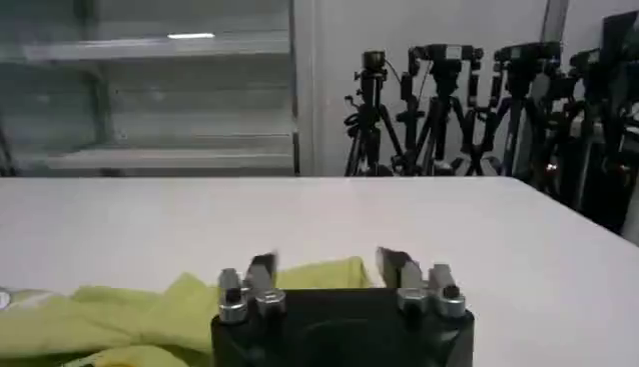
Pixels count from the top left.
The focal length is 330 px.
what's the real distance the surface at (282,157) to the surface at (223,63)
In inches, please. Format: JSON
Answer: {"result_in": 23.6}
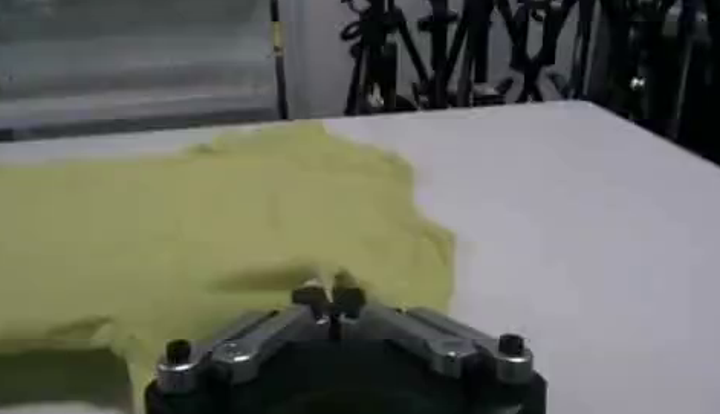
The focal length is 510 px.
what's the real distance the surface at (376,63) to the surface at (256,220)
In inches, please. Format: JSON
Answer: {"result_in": 32.5}
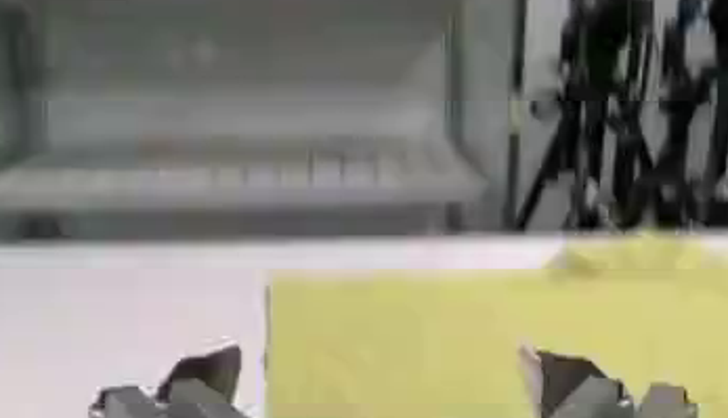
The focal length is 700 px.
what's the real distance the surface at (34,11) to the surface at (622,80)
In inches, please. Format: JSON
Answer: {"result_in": 46.3}
